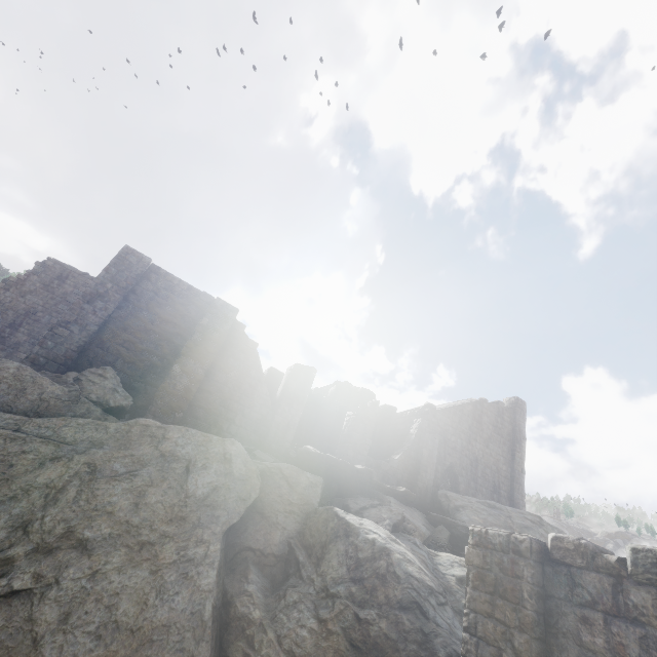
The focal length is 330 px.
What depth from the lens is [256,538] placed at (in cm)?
971

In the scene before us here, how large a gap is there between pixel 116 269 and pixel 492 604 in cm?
1721

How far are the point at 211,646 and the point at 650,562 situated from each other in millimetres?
8324

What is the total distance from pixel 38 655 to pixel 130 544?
2.10m

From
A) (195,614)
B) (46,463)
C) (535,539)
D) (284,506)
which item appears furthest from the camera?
(284,506)

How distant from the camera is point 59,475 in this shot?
8.35 m

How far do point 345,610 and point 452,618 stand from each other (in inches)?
106

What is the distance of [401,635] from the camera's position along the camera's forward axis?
277 inches

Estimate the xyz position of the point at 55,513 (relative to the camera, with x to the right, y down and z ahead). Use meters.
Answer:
(-6.41, 4.36, 7.73)

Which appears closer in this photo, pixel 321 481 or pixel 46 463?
pixel 46 463

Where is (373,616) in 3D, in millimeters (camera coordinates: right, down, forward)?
(987, 6365, 7262)

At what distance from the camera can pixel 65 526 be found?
7664mm

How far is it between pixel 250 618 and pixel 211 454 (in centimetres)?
437

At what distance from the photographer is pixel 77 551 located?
7.46 metres

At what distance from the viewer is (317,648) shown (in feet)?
23.2

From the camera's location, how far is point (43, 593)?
6.72m

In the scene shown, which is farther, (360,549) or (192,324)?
(192,324)

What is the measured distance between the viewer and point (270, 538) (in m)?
9.86

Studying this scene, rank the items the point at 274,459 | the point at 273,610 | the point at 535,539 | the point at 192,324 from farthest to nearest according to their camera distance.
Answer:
the point at 192,324, the point at 274,459, the point at 273,610, the point at 535,539

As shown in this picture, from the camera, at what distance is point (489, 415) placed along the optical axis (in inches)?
1016

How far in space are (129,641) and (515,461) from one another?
26598 millimetres

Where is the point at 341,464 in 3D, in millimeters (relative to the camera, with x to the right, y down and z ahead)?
(547, 5794, 13992)

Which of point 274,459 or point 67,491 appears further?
point 274,459
